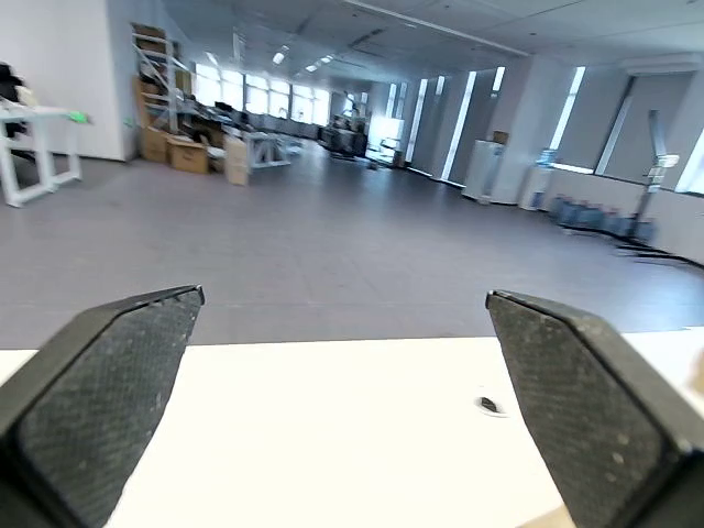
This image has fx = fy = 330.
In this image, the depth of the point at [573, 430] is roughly 63 mm.
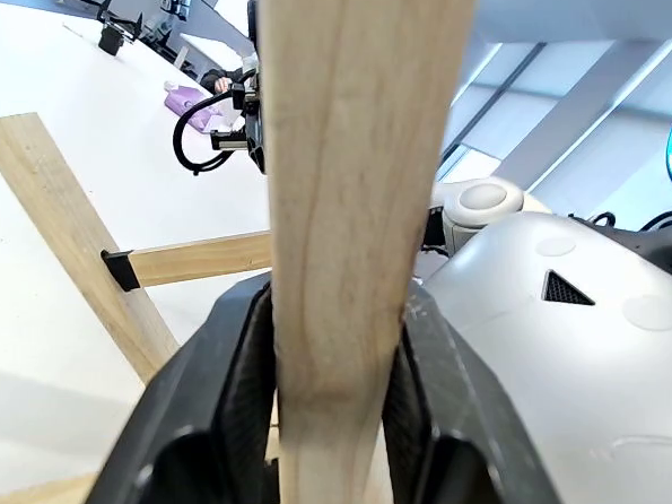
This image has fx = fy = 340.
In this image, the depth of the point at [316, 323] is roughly 63 mm.
